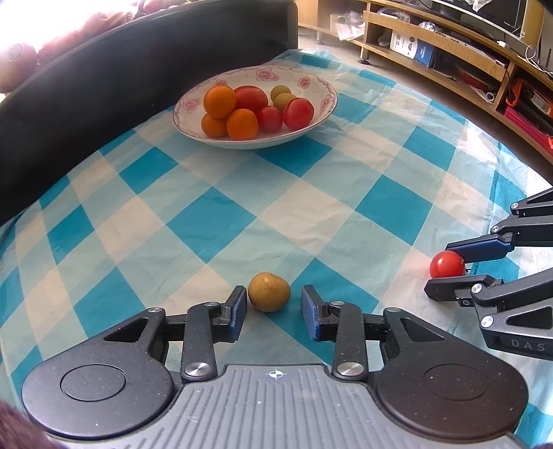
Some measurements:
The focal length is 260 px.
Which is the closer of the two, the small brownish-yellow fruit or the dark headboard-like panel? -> The small brownish-yellow fruit.
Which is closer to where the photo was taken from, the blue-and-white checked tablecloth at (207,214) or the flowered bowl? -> The blue-and-white checked tablecloth.
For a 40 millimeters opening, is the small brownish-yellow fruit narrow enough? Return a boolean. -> True
